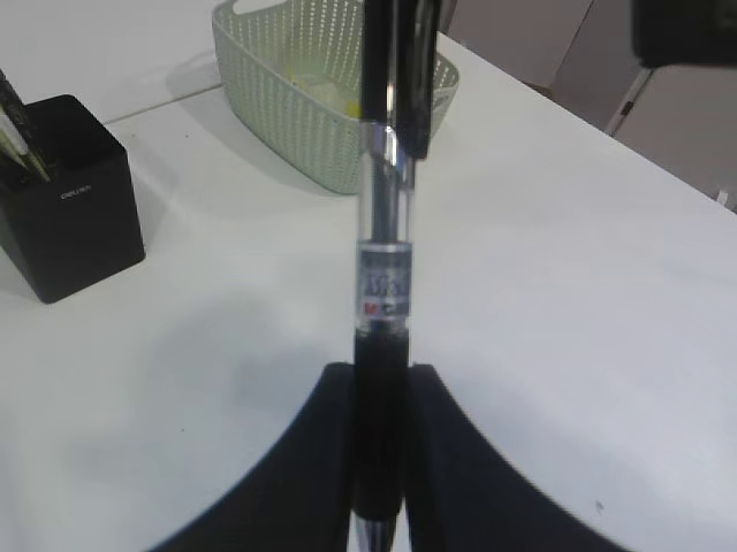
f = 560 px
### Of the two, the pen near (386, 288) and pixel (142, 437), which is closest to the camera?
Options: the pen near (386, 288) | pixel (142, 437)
the pen near (386, 288)

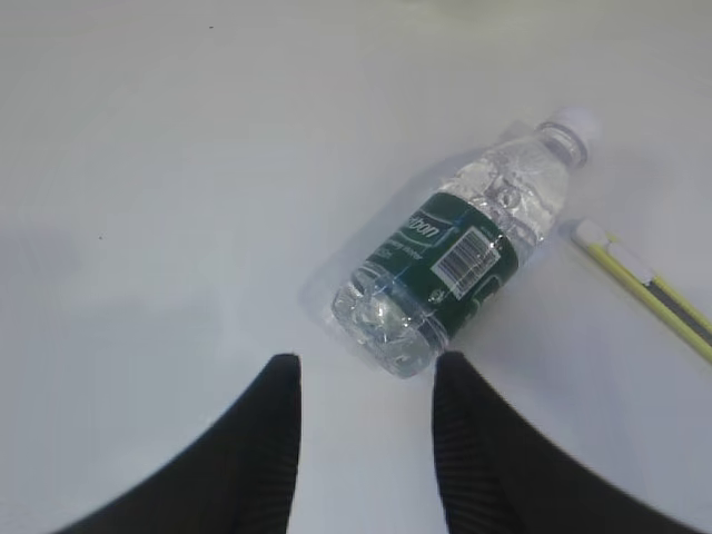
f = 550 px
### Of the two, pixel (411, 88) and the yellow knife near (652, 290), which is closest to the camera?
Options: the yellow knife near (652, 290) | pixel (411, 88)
the yellow knife near (652, 290)

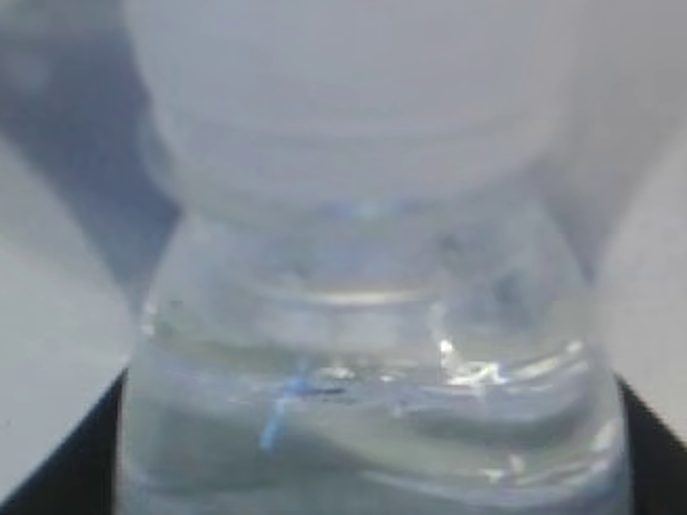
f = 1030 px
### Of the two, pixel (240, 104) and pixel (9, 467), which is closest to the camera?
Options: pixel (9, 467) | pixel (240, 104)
pixel (240, 104)

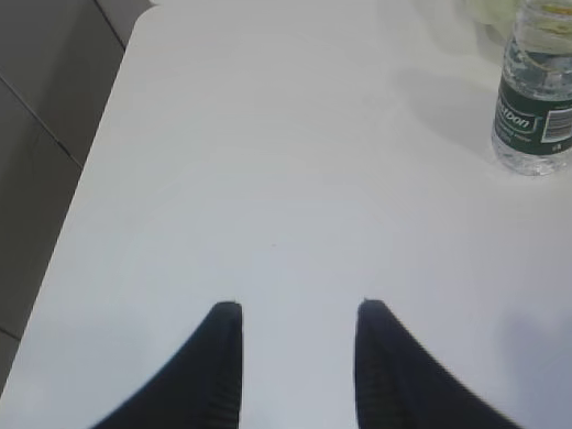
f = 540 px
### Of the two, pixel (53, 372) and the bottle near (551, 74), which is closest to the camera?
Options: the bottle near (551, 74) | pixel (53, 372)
the bottle near (551, 74)

